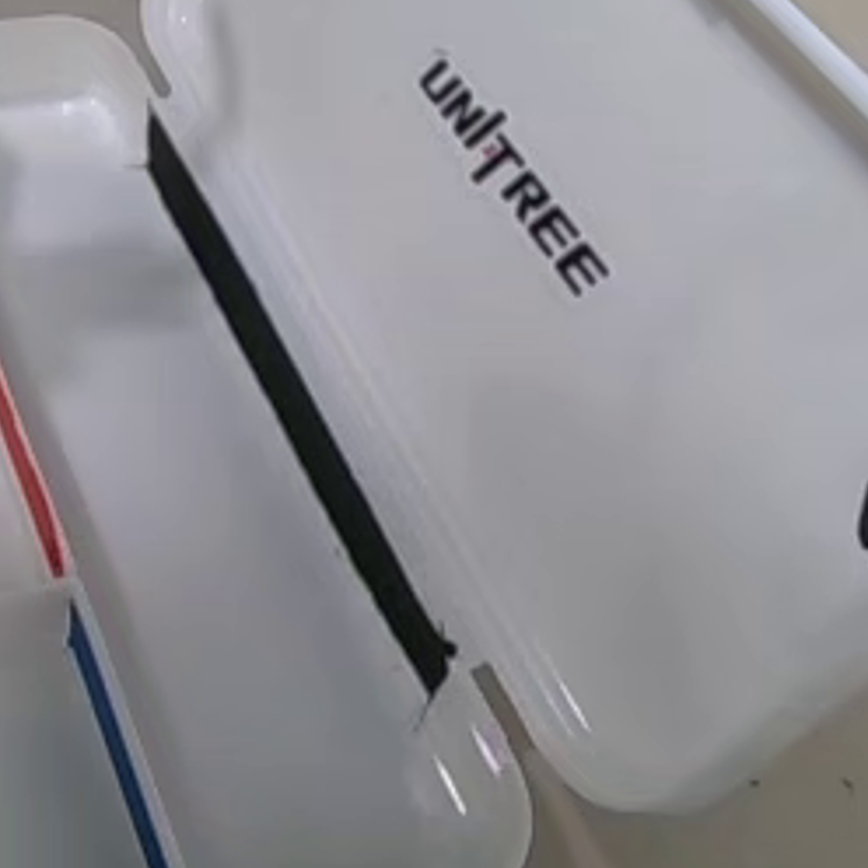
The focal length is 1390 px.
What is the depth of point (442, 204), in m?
0.223
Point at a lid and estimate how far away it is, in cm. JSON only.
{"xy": [621, 281], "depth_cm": 19.5}
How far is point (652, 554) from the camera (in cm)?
18.7
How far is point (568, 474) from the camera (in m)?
0.200
